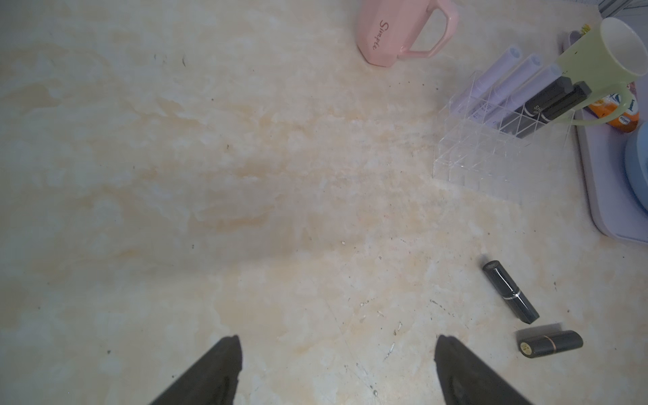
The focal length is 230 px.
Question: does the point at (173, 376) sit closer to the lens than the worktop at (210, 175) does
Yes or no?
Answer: yes

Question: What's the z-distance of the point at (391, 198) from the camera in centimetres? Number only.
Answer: 27

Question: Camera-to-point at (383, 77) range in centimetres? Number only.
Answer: 31

